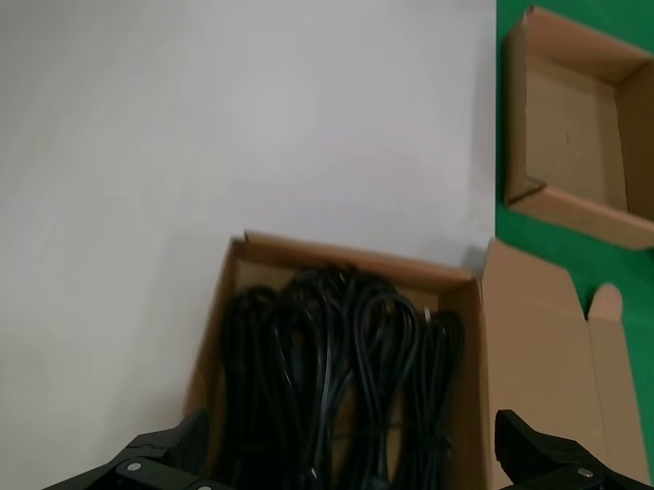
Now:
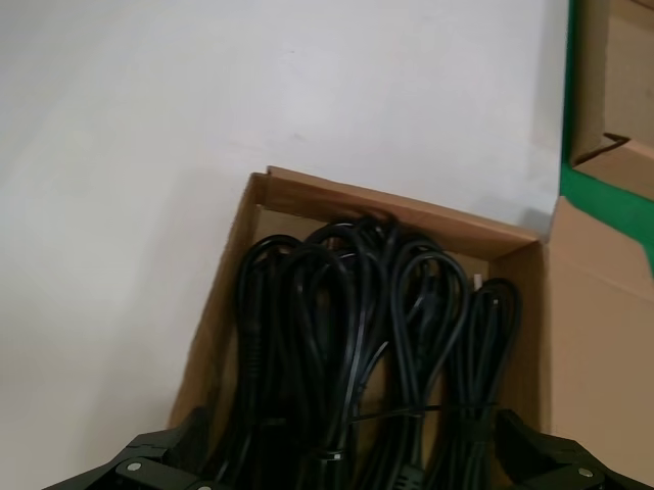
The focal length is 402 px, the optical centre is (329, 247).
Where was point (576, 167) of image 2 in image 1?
[510, 207]
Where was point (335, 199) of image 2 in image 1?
[303, 255]
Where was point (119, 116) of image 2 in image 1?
[113, 190]
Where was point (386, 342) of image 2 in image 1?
[352, 371]
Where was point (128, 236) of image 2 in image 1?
[126, 294]
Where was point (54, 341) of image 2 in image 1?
[65, 392]
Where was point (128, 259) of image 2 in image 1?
[126, 315]
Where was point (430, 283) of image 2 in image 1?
[387, 318]
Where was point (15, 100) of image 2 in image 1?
[22, 181]
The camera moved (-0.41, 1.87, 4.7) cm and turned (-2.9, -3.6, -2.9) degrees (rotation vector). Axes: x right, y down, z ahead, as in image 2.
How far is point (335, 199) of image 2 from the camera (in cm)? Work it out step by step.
Match in image 1: (303, 255)
Lens distortion: small
Without the rotation = (303, 255) rotated by (2.9, 3.6, 2.9) degrees = (328, 234)
Parallax in y = 234 - 199 = 35 px
Pixels from centre = 234 - 247 = -13 px
Depth = (focal length * move down - pixels from centre * move ahead) / parallax = (402 * 1.87 - (-13) * 4.7) / 35 = (751.74 - (-61.1)) / 35 = 812.84 / 35 = 23.2 cm
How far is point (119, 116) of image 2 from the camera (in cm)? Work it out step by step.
Match in image 1: (113, 190)
Lens distortion: small
Without the rotation = (113, 190) rotated by (2.9, 3.6, 2.9) degrees = (146, 161)
Parallax in y = 161 - 116 = 45 px
Pixels from centre = 161 - 247 = -86 px
Depth = (focal length * move down - pixels from centre * move ahead) / parallax = (402 * 1.87 - (-86) * 4.7) / 45 = (751.74 - (-404.2)) / 45 = 1155.94 / 45 = 25.7 cm
